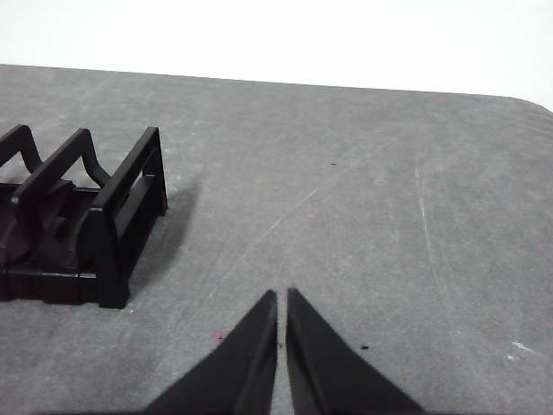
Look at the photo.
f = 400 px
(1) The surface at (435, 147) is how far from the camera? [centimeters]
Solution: 51 cm
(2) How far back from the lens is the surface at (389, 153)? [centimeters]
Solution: 48 cm
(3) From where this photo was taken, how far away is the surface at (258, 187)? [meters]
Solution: 0.40 m
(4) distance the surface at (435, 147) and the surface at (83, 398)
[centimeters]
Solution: 46 cm
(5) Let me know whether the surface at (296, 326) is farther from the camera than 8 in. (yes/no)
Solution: no
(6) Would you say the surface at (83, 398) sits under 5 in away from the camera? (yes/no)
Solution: no
